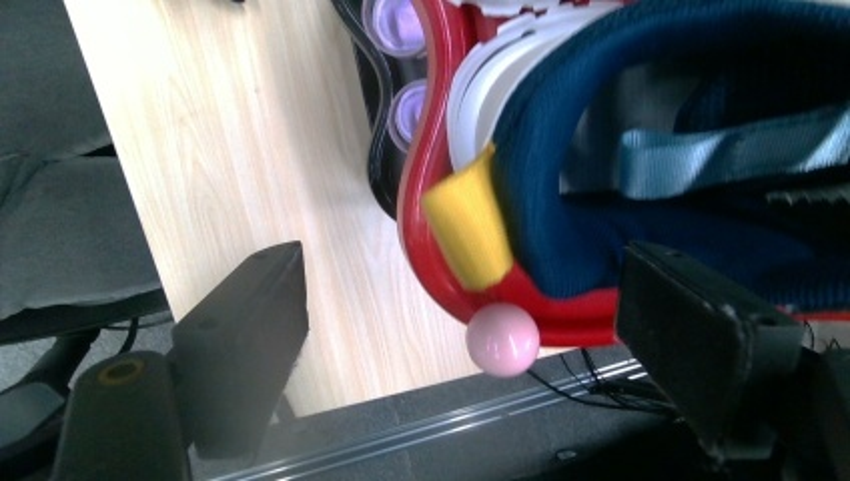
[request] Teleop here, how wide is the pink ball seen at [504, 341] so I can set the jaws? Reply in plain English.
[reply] The physical width of the pink ball seen at [504, 341] comes out to 3.0 centimeters.
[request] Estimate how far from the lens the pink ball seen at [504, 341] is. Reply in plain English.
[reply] The pink ball seen at [504, 341] sits 17.7 centimeters from the camera.
